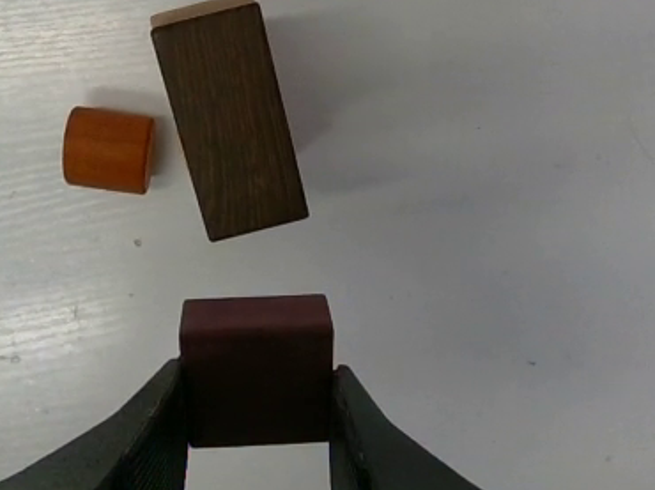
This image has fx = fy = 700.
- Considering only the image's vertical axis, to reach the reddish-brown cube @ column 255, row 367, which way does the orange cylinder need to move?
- Down
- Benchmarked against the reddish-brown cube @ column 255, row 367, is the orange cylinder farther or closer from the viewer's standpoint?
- Farther
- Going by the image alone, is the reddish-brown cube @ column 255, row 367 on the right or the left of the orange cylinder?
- Right
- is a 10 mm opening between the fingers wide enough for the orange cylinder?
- Nope
